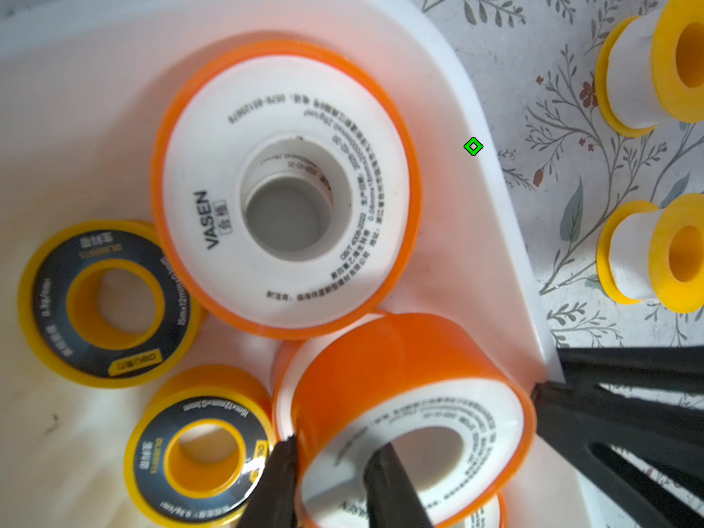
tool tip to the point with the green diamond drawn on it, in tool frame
right 35 millimetres; up 80 millimetres; forward 27 millimetres

